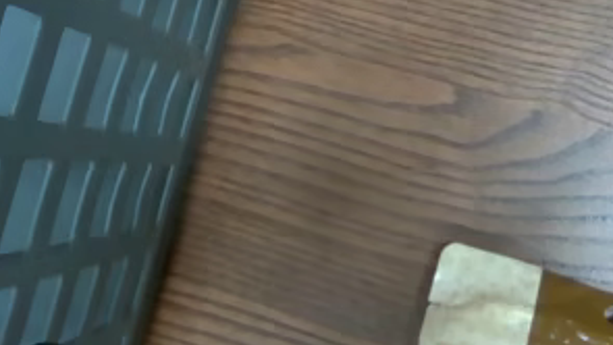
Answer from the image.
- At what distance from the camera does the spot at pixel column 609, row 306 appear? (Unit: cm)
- Around 27.3 centimetres.
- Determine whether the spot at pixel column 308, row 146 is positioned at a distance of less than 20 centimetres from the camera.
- No.
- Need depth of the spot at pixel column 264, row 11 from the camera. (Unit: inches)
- Around 12.9 inches.
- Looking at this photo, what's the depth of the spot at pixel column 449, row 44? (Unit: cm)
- Around 30.3 centimetres.
